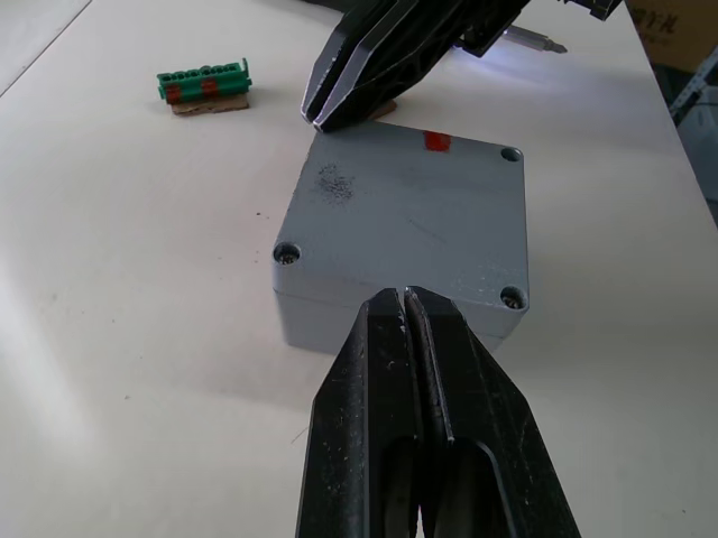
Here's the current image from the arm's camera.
Q: Quick check: width of the lid?
Options: 0.076 m | 0.039 m | 0.020 m
A: 0.076 m
Q: Estimate the distance that separates the tabletop and the lid.
Options: 0.057 m | 0.118 m | 0.242 m
A: 0.118 m
